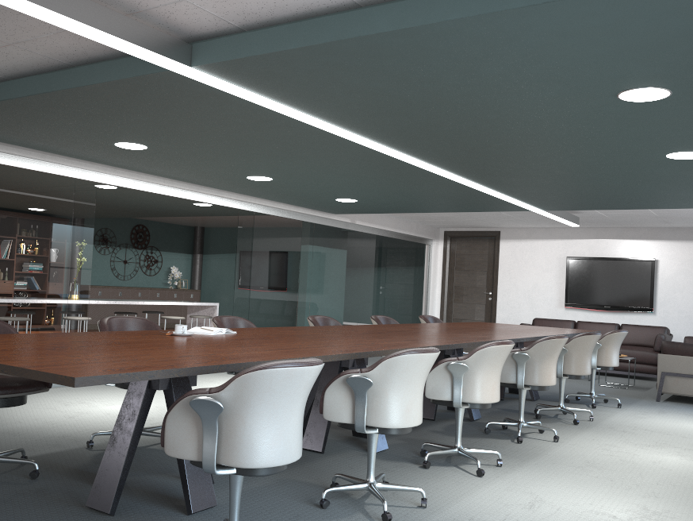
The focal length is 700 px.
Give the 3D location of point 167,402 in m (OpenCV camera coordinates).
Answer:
(-0.80, 0.63, 3.12)

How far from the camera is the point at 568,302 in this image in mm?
11340

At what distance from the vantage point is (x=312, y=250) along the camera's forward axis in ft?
31.2

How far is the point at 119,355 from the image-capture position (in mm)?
2669

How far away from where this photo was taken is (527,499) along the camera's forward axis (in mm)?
3551

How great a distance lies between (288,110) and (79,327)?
347cm

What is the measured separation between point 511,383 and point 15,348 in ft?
11.5

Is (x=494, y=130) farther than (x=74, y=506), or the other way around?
(x=494, y=130)

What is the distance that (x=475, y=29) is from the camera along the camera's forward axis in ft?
9.01

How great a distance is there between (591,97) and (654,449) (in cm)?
276

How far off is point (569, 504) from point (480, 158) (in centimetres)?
265

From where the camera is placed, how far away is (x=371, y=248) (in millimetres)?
10844

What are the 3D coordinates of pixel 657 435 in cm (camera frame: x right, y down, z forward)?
(243, 137, 555)

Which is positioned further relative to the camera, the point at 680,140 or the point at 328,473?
the point at 680,140

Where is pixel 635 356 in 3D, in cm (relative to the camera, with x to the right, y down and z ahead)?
(390, 129, 961)

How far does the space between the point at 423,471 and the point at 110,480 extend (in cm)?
180

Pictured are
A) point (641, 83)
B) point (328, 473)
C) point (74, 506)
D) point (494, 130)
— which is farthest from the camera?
point (494, 130)

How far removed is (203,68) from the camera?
3395 mm

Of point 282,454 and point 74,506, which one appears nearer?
point 282,454

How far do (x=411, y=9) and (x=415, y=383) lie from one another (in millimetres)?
1584

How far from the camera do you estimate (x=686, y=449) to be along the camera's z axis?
200 inches

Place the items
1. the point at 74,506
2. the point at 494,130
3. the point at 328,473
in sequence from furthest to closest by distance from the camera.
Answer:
1. the point at 494,130
2. the point at 328,473
3. the point at 74,506

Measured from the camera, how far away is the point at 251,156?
568cm
